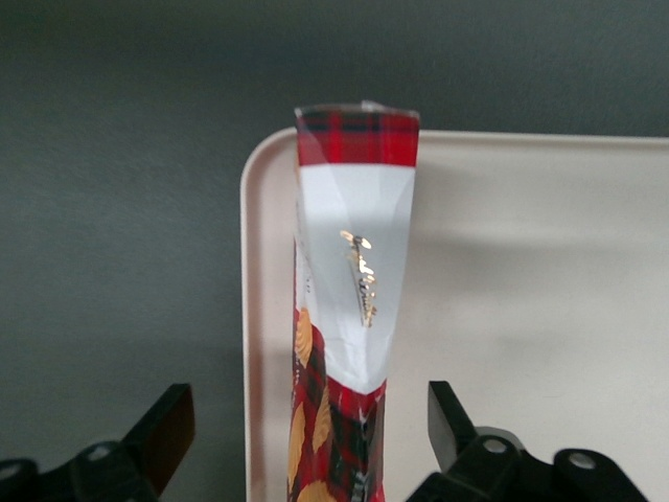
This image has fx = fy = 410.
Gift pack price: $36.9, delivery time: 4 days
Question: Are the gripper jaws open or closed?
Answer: The gripper jaws are open.

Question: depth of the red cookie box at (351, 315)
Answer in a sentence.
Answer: I'd say 0.124 m.

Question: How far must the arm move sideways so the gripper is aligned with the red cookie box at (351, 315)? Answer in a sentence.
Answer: My estimate is 0.016 m to the right.

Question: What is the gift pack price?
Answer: The gift pack costs $36.9.

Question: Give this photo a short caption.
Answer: Tartan packet on a pale tray

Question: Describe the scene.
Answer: A long packet with red tartan and white panels lies over the left side of a cream tray. The tray sits on a dark grey-green surface. Two black gripper jaws reach in from the bottom of the view.

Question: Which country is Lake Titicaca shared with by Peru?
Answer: Peru shares Lake Titicaca with Bolivia.

